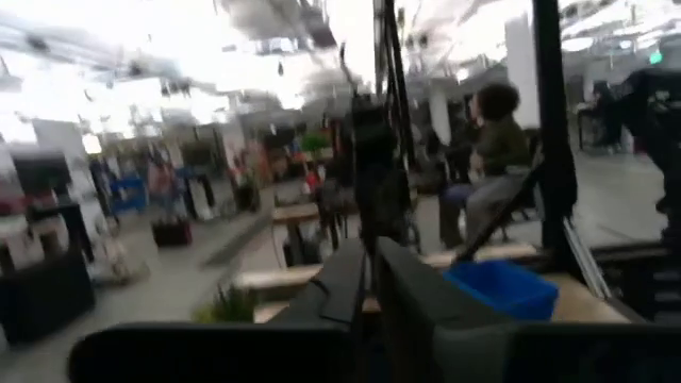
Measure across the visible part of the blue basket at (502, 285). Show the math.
True size ≈ 16.3 cm
Edge pixels: (459, 263), (552, 310)
Size in pixels = sqrt((552 - 459)^2 + (310 - 263)^2) = 104 px
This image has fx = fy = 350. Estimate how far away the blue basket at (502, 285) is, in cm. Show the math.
Distance = focal length * true size / size in pixels = 350 * 16.3 / 104 = 54.9 cm
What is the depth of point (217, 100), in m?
4.824
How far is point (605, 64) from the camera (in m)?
4.286
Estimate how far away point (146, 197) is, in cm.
478.6
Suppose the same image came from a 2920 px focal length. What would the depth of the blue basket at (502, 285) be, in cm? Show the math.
Distance = focal length * true size / size in pixels = 2920 * 16.3 / 104 = 457.7 cm
